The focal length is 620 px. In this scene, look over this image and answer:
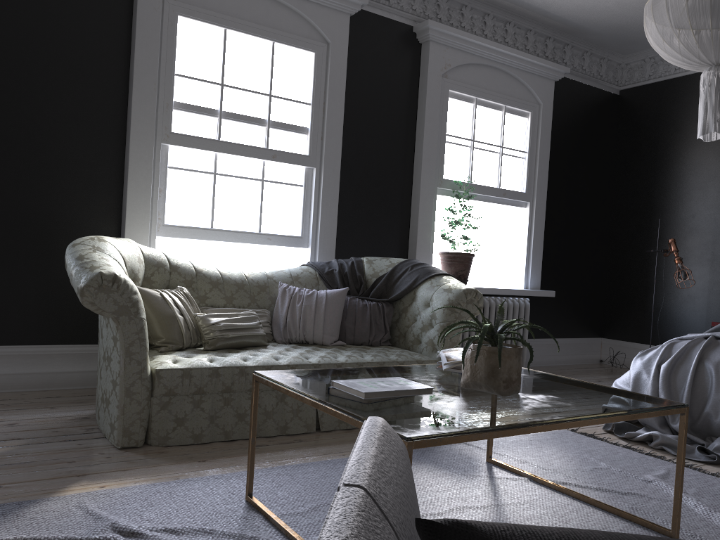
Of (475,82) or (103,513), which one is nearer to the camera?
(103,513)

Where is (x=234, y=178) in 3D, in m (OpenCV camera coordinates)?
(-1.05, -0.87, 5.24)

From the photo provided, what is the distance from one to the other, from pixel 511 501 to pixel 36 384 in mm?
3454

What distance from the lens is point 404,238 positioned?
20.6ft

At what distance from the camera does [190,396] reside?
3491 mm

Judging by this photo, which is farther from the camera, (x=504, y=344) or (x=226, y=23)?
(x=226, y=23)

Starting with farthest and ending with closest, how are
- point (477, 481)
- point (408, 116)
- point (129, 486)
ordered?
point (408, 116)
point (477, 481)
point (129, 486)

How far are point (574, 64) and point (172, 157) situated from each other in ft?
16.5

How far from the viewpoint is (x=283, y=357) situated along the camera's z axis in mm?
3914

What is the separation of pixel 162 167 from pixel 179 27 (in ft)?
3.61

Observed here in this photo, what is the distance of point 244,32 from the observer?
514 cm

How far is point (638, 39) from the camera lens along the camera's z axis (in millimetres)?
7298

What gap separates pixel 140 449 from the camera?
3312 mm

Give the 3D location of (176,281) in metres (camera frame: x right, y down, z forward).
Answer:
(-1.28, -0.01, 4.33)

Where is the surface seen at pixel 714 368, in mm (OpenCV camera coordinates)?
(2386, 576, 4193)

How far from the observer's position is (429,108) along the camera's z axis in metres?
6.18

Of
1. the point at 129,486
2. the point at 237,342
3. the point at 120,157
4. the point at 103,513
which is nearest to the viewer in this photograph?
the point at 103,513

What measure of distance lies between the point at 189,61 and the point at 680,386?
436 centimetres

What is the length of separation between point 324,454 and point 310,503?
737 millimetres

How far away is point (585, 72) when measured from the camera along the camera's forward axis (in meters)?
7.57

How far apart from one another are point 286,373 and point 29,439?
1680 mm

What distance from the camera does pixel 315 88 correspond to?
552cm

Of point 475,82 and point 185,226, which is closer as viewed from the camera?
point 185,226
